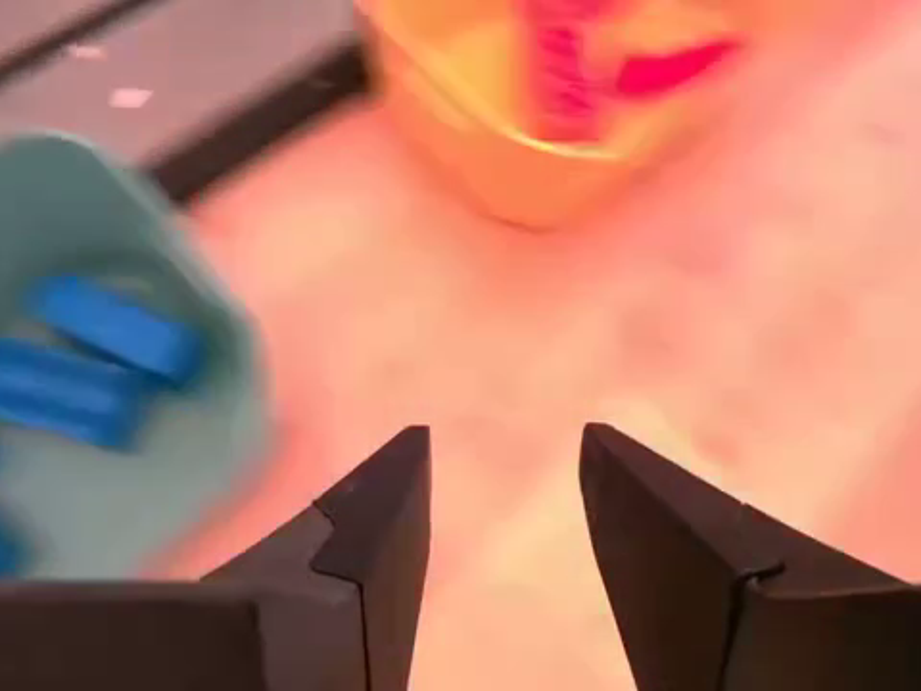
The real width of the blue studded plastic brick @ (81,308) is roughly 2.2 centimeters.
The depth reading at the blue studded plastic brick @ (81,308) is 24.7 centimeters.
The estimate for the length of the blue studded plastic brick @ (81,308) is 7.3 centimeters.
